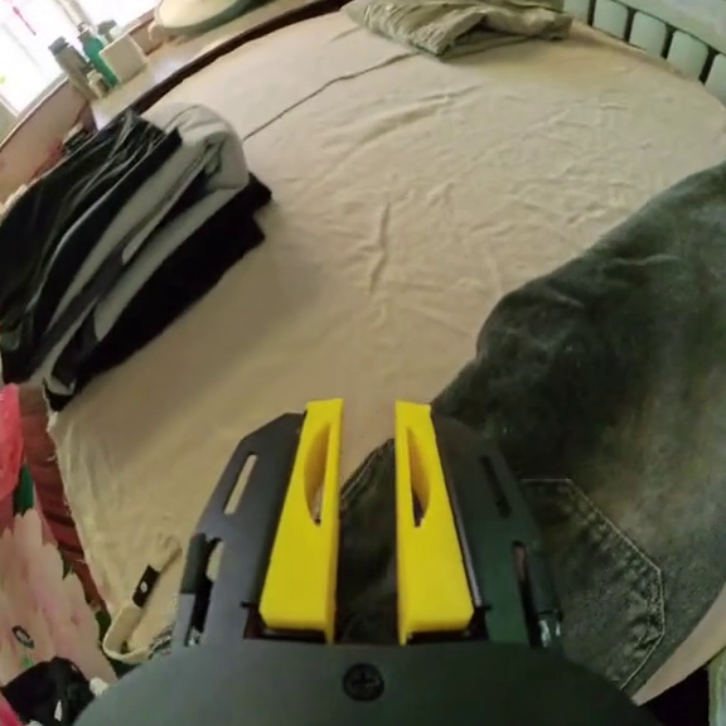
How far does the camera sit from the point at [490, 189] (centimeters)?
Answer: 37.2 cm
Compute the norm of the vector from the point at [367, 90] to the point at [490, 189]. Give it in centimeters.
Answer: 32.8 cm
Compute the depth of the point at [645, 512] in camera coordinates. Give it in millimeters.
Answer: 198 mm
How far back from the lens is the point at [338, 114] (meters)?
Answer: 0.492 m
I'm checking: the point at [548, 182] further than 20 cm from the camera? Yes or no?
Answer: yes
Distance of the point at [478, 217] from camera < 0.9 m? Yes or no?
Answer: yes
